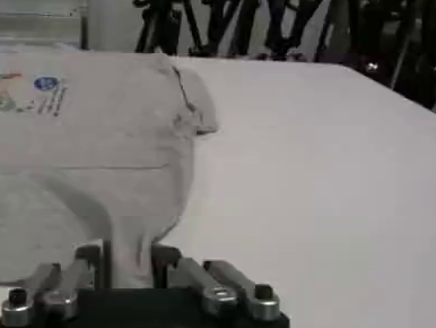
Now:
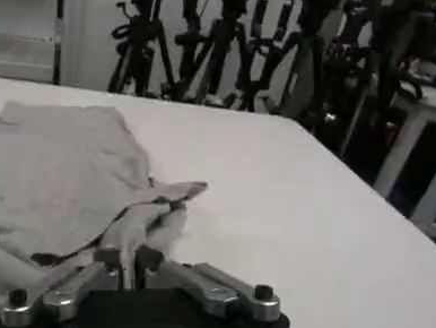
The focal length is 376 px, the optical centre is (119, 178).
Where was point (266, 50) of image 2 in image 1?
[296, 3]
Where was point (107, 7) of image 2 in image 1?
out of view
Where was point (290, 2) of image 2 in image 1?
out of view
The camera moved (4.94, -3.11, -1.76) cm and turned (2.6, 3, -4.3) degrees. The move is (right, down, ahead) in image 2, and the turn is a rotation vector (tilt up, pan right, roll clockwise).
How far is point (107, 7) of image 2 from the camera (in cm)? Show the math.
Same point in image 1: out of view, so can't triangulate
Depth by eye ≈ 146.9 cm
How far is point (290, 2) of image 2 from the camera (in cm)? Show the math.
Same point in image 1: out of view, so can't triangulate
Depth by eye ≈ 130.1 cm
